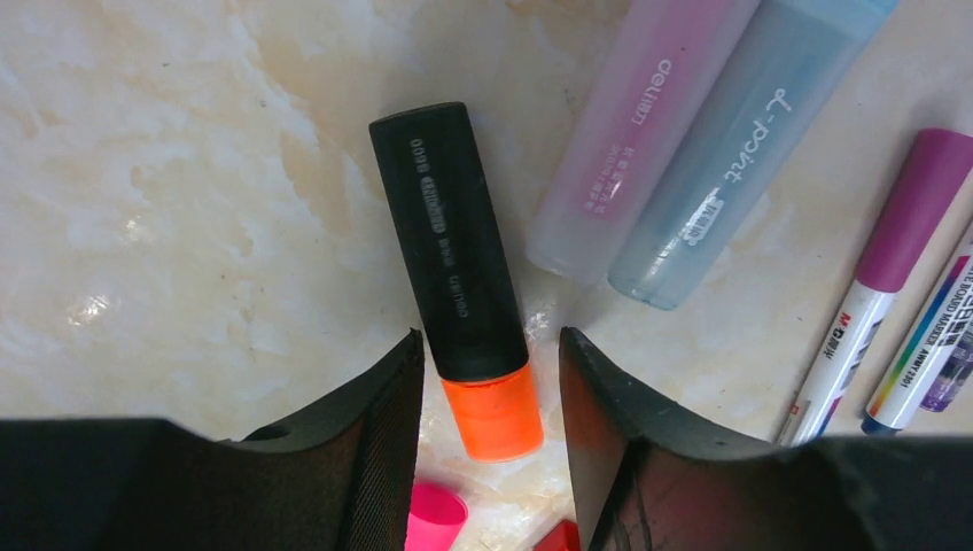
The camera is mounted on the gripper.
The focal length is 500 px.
the orange cap near <495, 404> width estimate ... 2.5 centimetres
the blue cap near <873, 424> distance from lens ... 15.8 centimetres
true distance the blue cap near <873, 424> to the orange cap near <495, 404> ... 12.3 centimetres
